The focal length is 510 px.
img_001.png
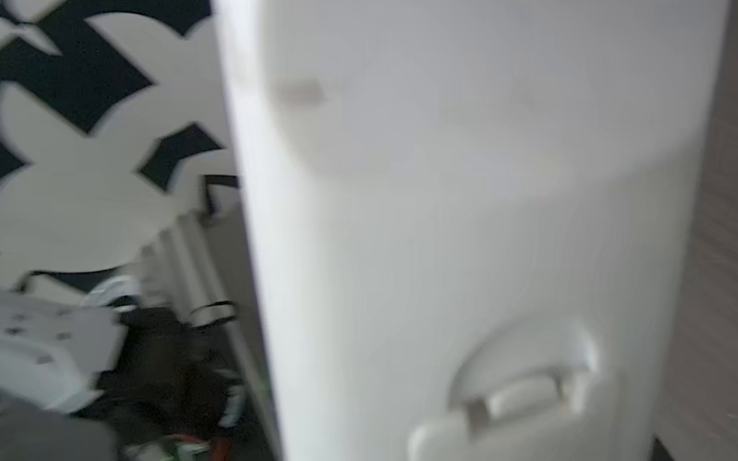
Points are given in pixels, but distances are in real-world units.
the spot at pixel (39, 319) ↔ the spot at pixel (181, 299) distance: 27.2 centimetres
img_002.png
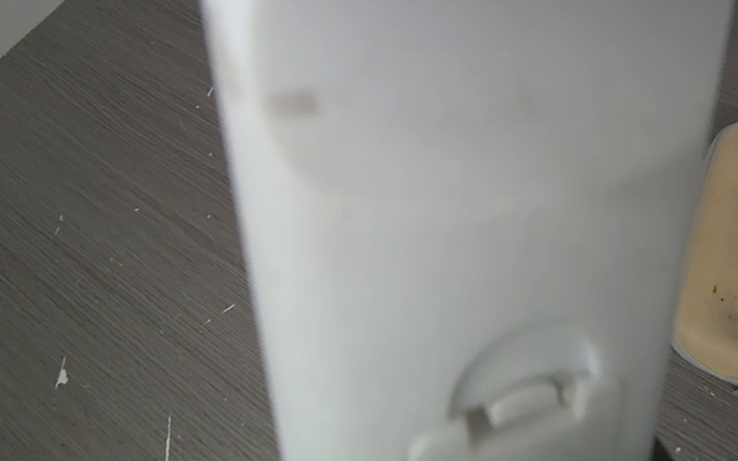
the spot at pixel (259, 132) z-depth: 4.7 centimetres
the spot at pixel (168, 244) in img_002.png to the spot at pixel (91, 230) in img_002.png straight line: 7.7 centimetres
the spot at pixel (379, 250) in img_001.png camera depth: 4.8 centimetres
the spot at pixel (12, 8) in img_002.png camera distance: 66.1 centimetres
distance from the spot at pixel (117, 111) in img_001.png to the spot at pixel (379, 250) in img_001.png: 73.4 centimetres
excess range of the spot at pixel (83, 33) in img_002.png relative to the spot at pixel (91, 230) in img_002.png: 9.5 centimetres
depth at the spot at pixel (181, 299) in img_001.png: 72.3 centimetres
